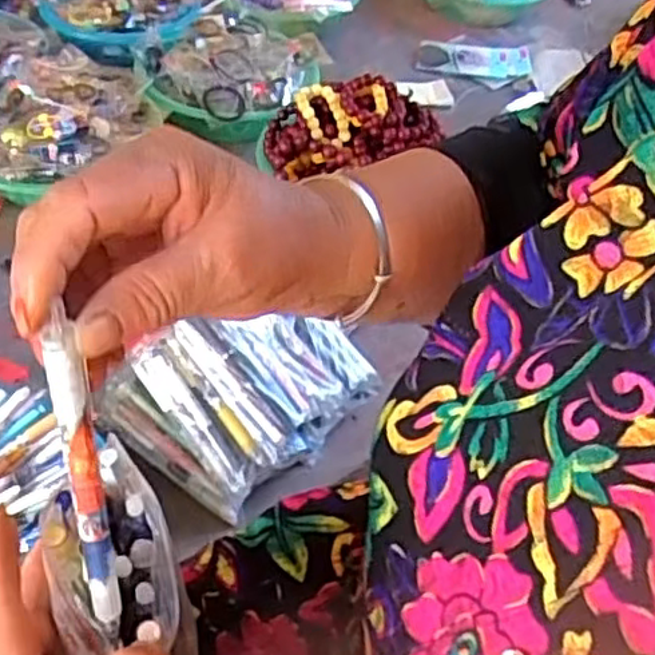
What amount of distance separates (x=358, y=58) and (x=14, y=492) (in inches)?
33.67

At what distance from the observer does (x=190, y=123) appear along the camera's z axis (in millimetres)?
1005

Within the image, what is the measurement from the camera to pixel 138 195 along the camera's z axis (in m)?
0.247

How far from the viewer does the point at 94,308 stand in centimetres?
24.3

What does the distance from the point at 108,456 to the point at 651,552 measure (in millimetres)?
219

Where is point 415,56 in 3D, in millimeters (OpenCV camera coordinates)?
(136, -422, 1255)

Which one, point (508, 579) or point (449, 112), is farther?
point (449, 112)

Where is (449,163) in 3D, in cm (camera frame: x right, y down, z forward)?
(5.5, -7.4, 36.6)

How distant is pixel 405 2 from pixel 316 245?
1225 millimetres

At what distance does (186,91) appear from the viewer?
1021 mm

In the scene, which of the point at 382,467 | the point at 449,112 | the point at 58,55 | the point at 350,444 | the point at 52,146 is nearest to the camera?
the point at 382,467

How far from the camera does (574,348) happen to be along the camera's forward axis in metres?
0.239

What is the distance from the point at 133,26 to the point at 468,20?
1.905ft

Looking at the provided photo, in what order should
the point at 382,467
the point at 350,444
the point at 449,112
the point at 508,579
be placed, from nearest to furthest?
1. the point at 508,579
2. the point at 382,467
3. the point at 350,444
4. the point at 449,112

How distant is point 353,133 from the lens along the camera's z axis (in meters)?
0.892

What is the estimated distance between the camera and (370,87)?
3.036ft

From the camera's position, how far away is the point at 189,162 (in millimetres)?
261

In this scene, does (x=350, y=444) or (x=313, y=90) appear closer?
(x=350, y=444)

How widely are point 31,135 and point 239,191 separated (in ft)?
2.269

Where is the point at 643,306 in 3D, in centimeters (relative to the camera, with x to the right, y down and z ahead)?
(8.4, -0.6, 22.3)

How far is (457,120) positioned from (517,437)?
1.001 meters

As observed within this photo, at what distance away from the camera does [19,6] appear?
122.9 cm

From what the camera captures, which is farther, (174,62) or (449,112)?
(449,112)
